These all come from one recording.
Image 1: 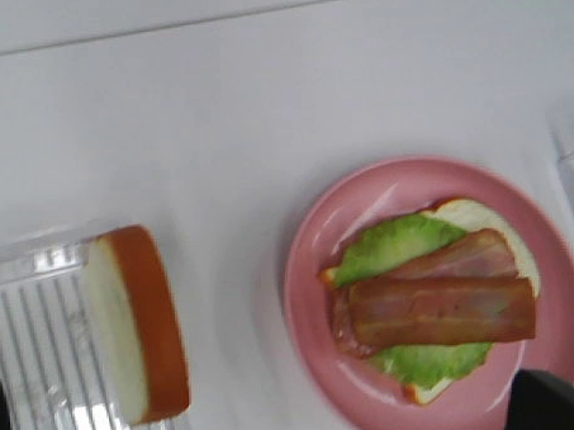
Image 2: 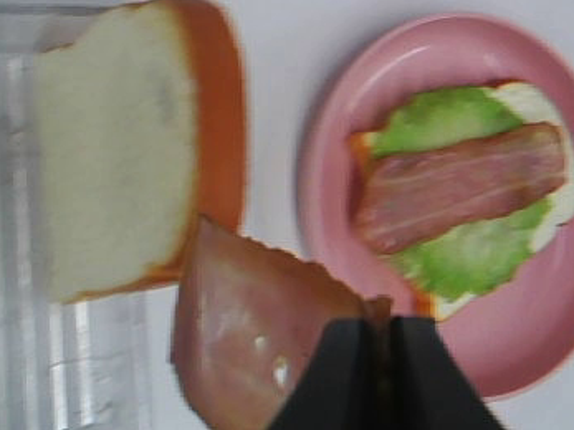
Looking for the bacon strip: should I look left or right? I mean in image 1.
Right
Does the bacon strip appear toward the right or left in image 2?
Right
